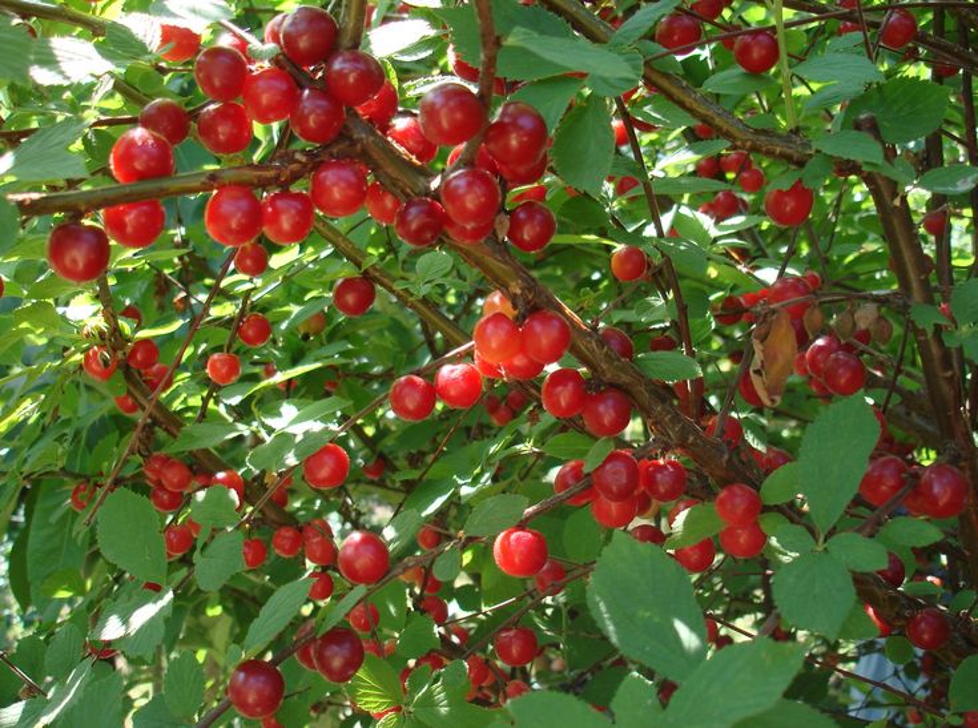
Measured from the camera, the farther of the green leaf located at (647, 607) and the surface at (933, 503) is the surface at (933, 503).
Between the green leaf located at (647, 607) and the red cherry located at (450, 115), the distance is 0.124 m.
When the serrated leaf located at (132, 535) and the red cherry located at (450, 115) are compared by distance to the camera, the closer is the red cherry.
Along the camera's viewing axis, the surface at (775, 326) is 0.410 m out.
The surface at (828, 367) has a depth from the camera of 0.442 m.
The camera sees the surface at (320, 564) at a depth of 0.515 m.
